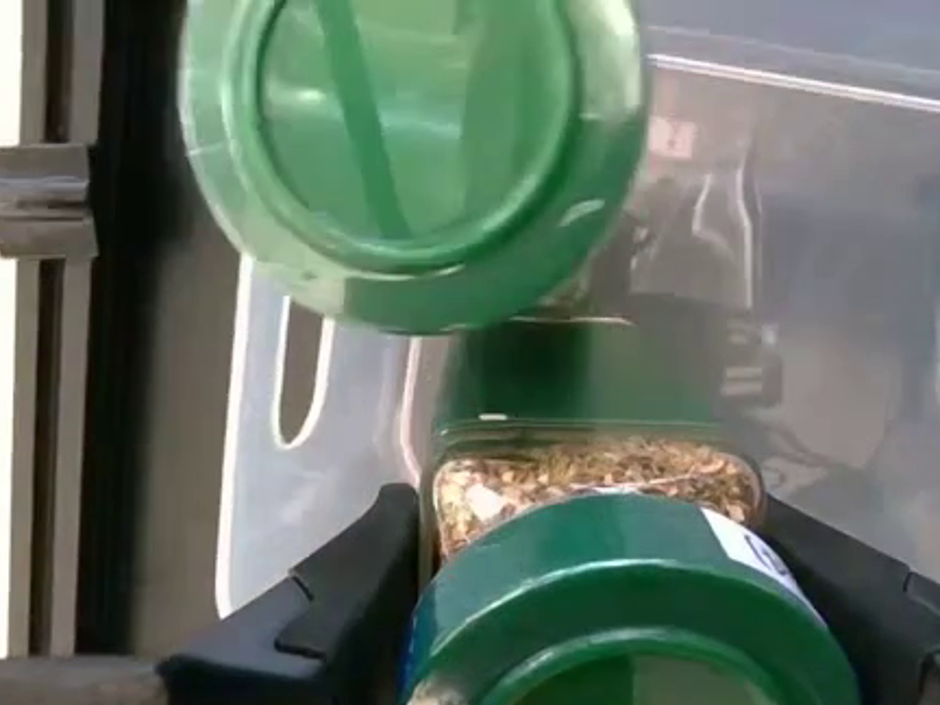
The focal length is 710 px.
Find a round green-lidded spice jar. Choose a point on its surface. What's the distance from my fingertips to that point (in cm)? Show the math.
Where the fingertips would meet: at (572, 522), depth ≈ 11.0 cm
Round green-lidded spice jar: at (627, 656), depth ≈ 6.6 cm
Ahead = object depth - fingertip depth = 6.6 - 11.0 = -4.4 cm
Right of the fingertips ≈ 0.1 cm
Down from the fingertips ≈ 0.5 cm
Total distance = sqrt(ahead^2 + right^2 + down^2) = sqrt((-4.4)^2 + 0.1^2 + 0.5^2) = 4.4 cm
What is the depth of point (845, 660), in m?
0.067
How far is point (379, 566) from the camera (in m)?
0.077
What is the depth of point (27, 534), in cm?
18.6
